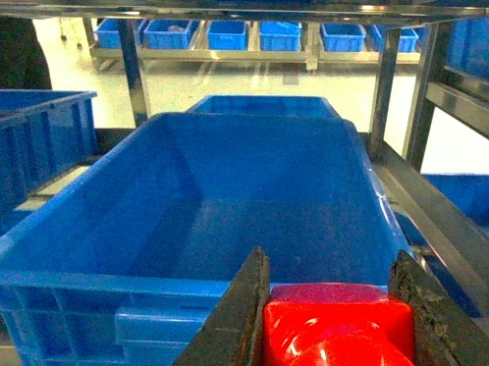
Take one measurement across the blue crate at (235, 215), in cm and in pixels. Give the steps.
Actual span ≈ 41.1 cm
Edges: (6, 323), (366, 155)
Apparent span = √((366 - 6)² + (323 - 155)²) = 397 px
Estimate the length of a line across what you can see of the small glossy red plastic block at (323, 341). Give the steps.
Actual span ≈ 3.0 cm
Edges: (264, 341), (413, 341)
Apparent span = 413 - 264 = 149 px
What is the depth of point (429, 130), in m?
1.04
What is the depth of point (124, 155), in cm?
50.9
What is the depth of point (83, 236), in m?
0.40
